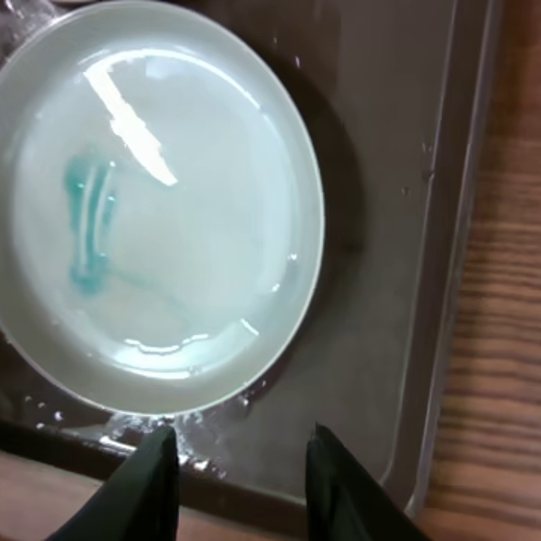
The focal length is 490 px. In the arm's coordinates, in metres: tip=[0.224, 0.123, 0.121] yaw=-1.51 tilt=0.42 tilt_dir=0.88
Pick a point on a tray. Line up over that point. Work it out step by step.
Tray: pixel (382, 62)
Spot straight below the gripper: (333, 306)
Error right in the image ≈ 0.016 m
Error up in the image ≈ 0.102 m
Image right, in the arm's axes = (cos(yaw), sin(yaw)) = (cos(-1.51), sin(-1.51)) = (0.061, -0.998)
Image up, in the arm's axes = (-sin(yaw), cos(yaw)) = (0.998, 0.061)
Move = error right · image right + error up · image up = 0.016 · (0.061, -0.998) + 0.102 · (0.998, 0.061) = (0.103, -0.010) m
Goal = tip + move = (0.224, 0.123) + (0.103, -0.010) = (0.327, 0.113) m
Distance to move = √(0.103² + (-0.010)²) = 0.103 m
Lined up to begin with (within 0.02 m)? 0.103 ≥ 0.02, so no
